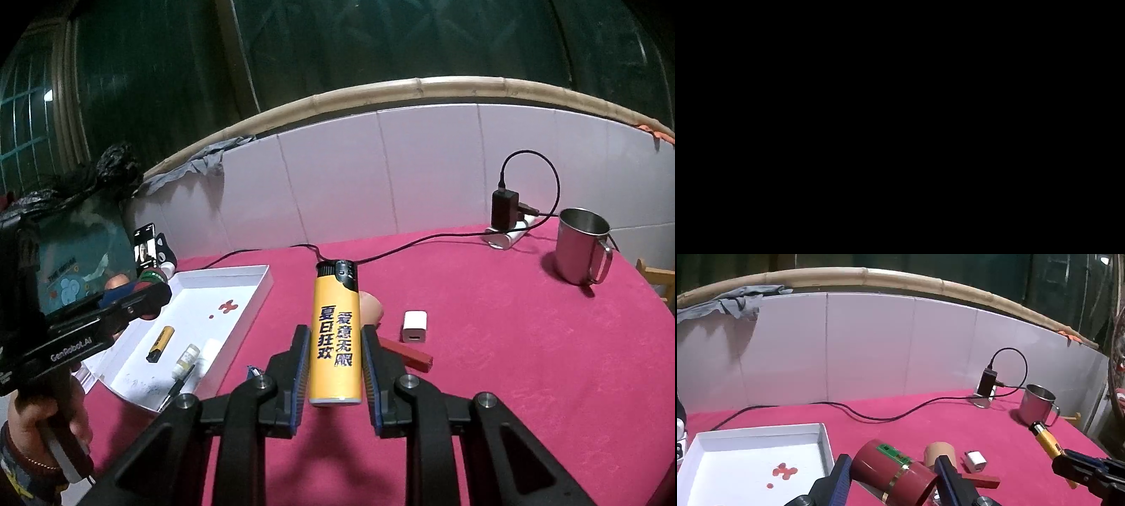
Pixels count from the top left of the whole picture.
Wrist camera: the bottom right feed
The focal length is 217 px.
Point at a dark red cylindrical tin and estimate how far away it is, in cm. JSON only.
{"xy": [895, 479], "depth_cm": 10.0}
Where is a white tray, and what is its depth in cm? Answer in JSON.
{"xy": [762, 430], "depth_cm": 32.3}
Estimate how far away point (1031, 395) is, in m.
0.459
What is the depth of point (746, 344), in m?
0.359
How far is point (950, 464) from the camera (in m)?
0.107
